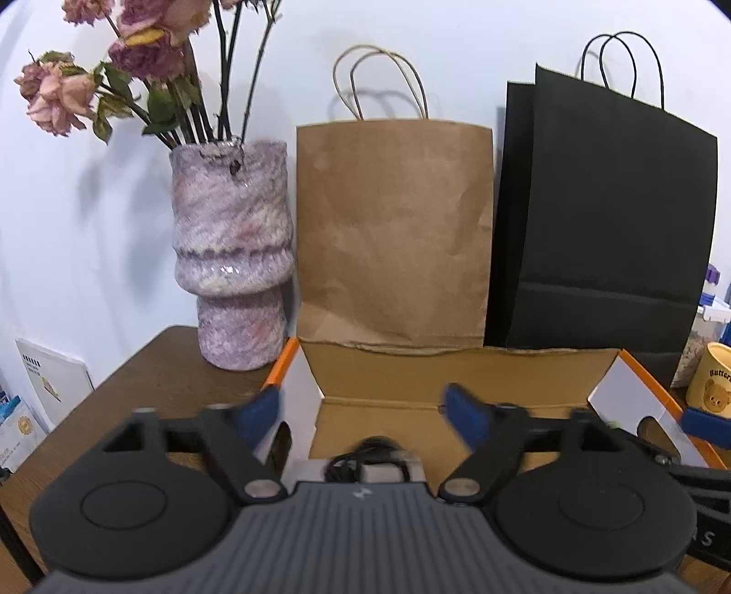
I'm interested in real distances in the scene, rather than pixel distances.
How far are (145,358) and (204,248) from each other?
7.59 inches

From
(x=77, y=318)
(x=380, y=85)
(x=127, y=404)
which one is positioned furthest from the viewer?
(x=77, y=318)

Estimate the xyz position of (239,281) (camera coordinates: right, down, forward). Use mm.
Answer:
(-117, -22, 304)

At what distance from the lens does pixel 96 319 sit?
20.32 inches

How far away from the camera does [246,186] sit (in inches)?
11.04

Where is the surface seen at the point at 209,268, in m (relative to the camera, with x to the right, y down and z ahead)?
(-0.145, -0.034, 0.296)

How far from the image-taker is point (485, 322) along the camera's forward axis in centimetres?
36.3

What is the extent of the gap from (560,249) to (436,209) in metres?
0.123

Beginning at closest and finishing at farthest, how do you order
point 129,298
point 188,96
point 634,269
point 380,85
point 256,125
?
point 188,96 → point 634,269 → point 380,85 → point 256,125 → point 129,298

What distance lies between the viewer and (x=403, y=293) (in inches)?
13.32

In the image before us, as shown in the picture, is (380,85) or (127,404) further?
(380,85)

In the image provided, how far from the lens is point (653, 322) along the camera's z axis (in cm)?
26.8

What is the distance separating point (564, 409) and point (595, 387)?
0.138 ft

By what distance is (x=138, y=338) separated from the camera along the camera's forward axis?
1.681 feet

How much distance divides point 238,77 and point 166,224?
0.751 feet

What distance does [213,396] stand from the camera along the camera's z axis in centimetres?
31.4

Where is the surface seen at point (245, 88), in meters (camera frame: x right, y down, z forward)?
(-0.145, -0.265, 0.340)

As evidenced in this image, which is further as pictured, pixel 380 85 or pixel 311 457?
pixel 380 85

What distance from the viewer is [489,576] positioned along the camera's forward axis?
0.036 metres

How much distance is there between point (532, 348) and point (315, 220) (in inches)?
10.01

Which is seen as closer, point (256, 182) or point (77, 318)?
point (256, 182)

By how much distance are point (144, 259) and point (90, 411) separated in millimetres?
271

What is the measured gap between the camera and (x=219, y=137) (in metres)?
0.258
